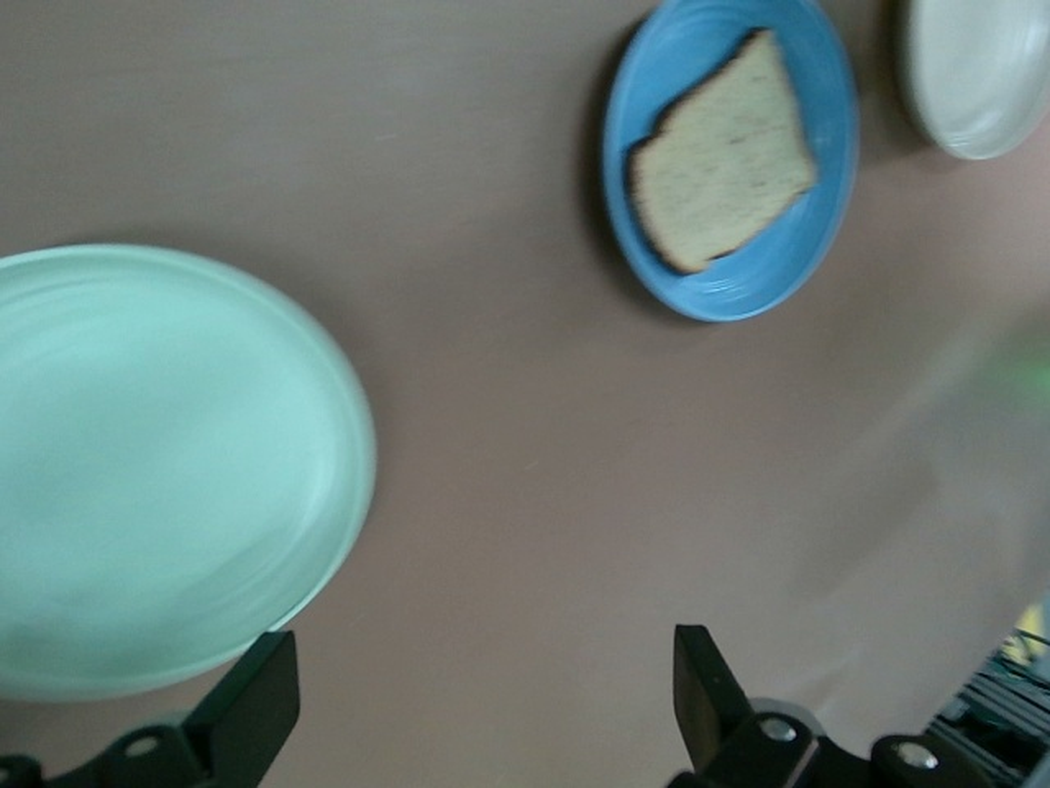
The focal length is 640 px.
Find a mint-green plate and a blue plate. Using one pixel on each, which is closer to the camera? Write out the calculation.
Mint-green plate: at (150, 476), depth: about 29.0 cm
Blue plate: at (771, 271), depth: about 43.1 cm
Compare the depths: 29.0 < 43.1
Answer: mint-green plate
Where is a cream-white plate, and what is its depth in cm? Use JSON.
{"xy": [985, 74], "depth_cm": 50.0}
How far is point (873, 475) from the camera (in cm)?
57.4
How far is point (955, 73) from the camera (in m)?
0.485
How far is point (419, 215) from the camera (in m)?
0.325
